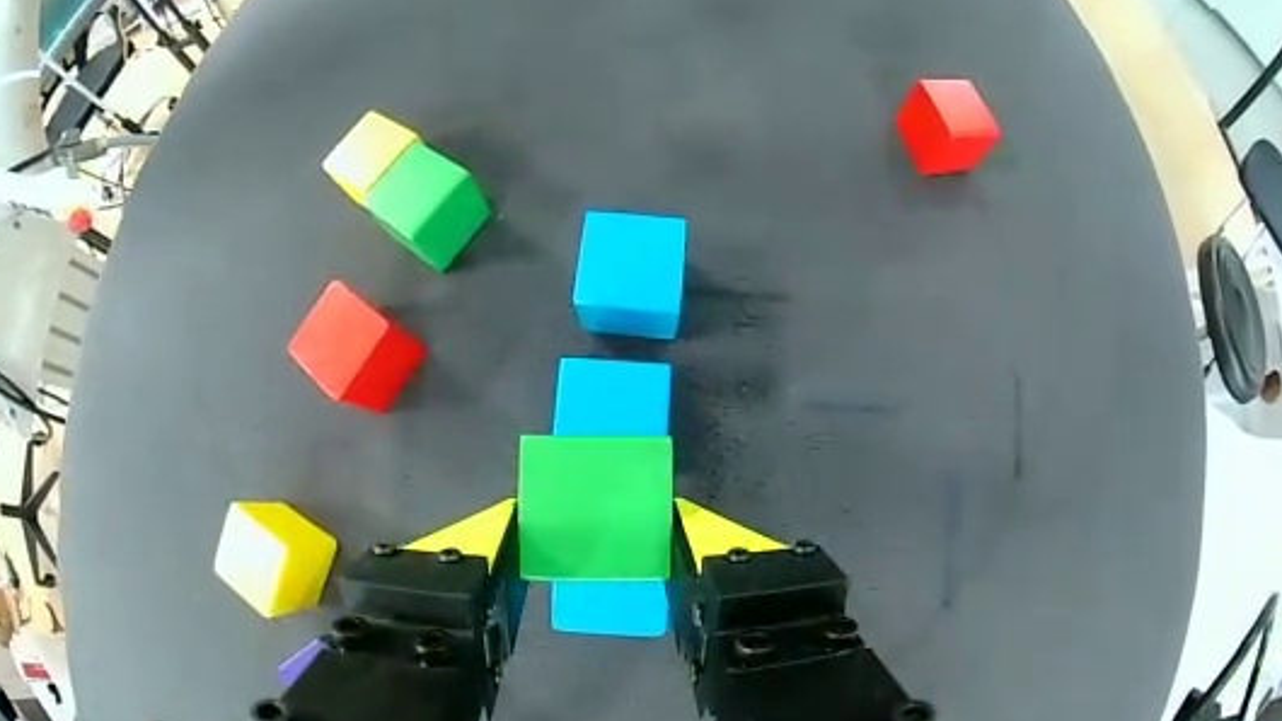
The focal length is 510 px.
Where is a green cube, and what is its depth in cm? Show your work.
Position in the image: (593, 494)
Opposite edges: (518, 508), (671, 508)
Size in pixels = 671 − 518 = 153 px
Physical size ≈ 2.9 cm
Distance from the camera = focal length × physical size / size in pixels = 510 × 2.9 / 153 = 9.7 cm
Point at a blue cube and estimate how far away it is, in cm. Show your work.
Position in the image: (627, 291)
Opposite edges: (575, 269), (684, 280)
Size in pixels = √((684 − 575)² + (280 − 269)²) = 110 px
Physical size ≈ 3.1 cm
Distance from the camera = focal length × physical size / size in pixels = 510 × 3.1 / 110 = 14.4 cm
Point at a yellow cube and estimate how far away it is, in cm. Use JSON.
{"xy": [272, 555], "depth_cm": 12.3}
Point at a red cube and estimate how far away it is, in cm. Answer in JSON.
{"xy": [351, 349], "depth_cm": 14.3}
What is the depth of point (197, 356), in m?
0.180
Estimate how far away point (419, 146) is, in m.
0.165
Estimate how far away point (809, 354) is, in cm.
16.2
